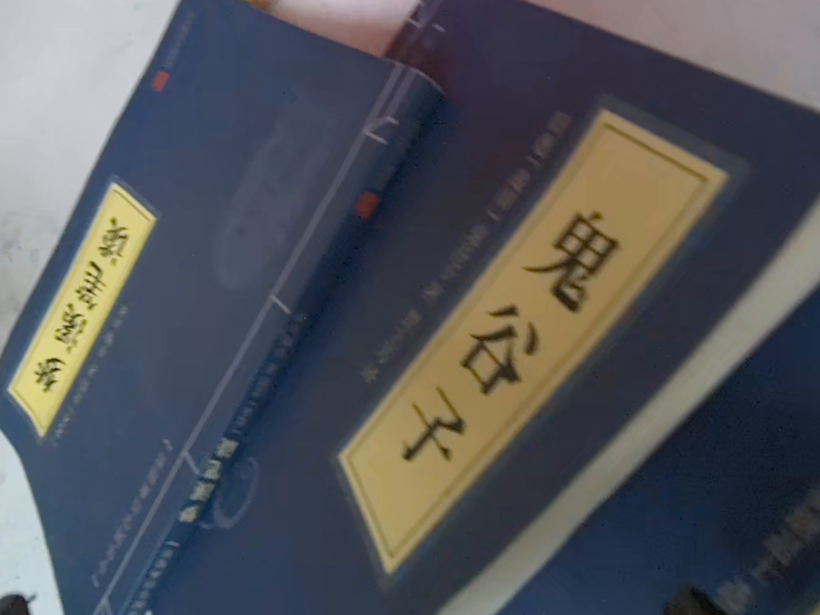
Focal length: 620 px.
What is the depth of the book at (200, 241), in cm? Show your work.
Real size ≈ 18.3 cm
Edges: (43, 526), (315, 36)
Size in pixels = √((315 - 43)² + (526 - 36)²) = 560 px
Depth = focal length · real size / size in pixels = 620 · 18.3 / 560 = 20.3 cm
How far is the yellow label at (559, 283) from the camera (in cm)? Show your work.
Real size ≈ 9.2 cm
Edges: (369, 532), (668, 141)
Size in pixels = √((668 - 369)² + (532 - 141)²) = 492 px
Depth = focal length · real size / size in pixels = 620 · 9.2 / 492 = 11.6 cm
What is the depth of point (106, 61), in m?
0.29
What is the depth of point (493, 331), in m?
0.13
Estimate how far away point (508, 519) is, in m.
0.11
